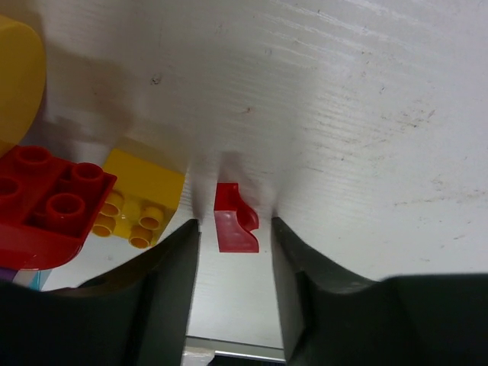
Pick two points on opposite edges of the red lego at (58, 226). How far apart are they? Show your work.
True span ≈ 3.3 cm
Opposite edges: (58, 158), (58, 265)
Span in the image = 265 − 158 = 107 px
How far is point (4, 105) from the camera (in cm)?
8.1
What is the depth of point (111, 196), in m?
0.108
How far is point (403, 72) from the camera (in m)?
0.095
